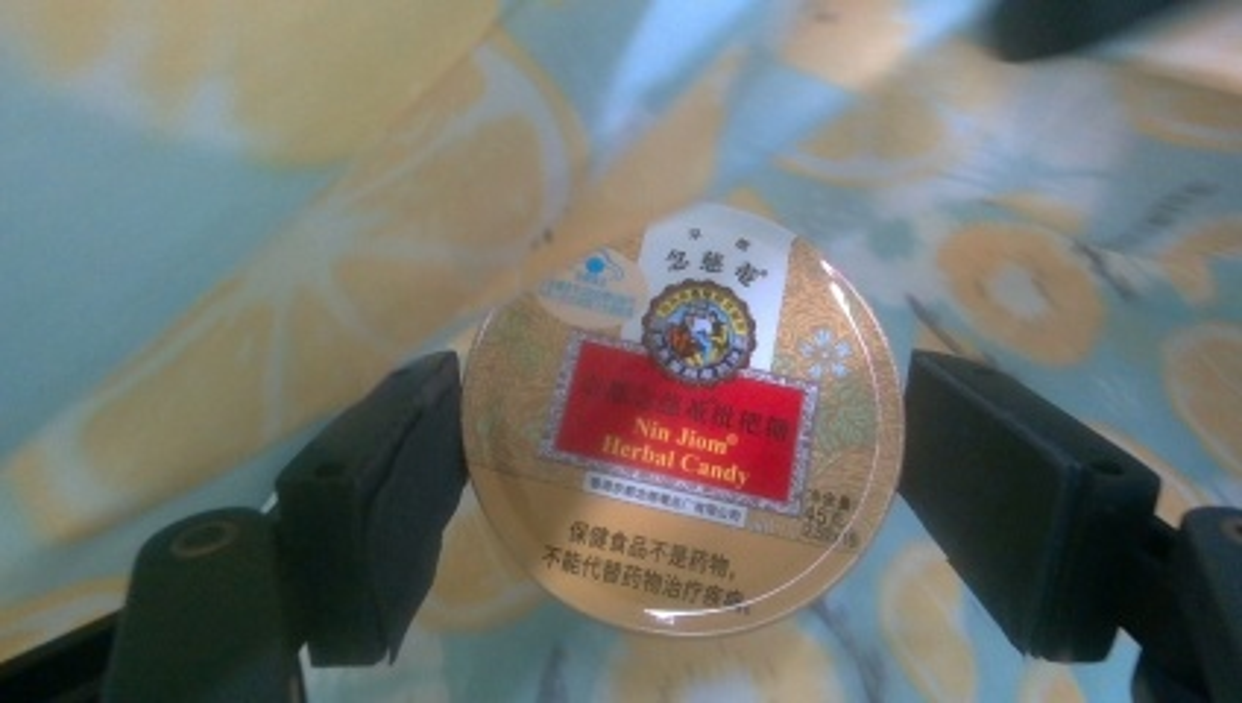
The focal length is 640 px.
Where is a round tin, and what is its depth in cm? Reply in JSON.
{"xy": [683, 408], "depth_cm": 8.5}
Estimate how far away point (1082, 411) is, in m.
0.151
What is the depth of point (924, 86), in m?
0.203
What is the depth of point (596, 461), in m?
0.083
